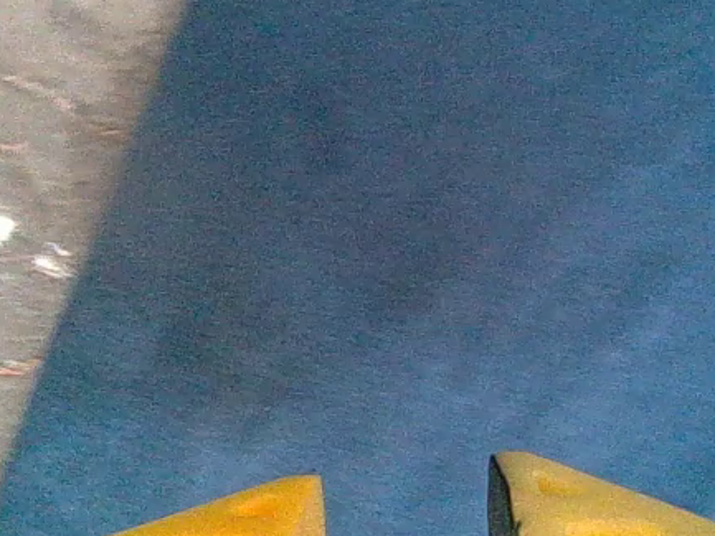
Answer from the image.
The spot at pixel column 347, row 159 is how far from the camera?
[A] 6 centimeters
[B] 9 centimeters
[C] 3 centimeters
[B]
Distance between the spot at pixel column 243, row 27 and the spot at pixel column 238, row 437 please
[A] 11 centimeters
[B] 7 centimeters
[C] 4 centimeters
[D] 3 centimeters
[B]
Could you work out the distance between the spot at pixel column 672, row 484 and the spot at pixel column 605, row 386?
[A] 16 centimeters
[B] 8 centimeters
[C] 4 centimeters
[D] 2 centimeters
[C]
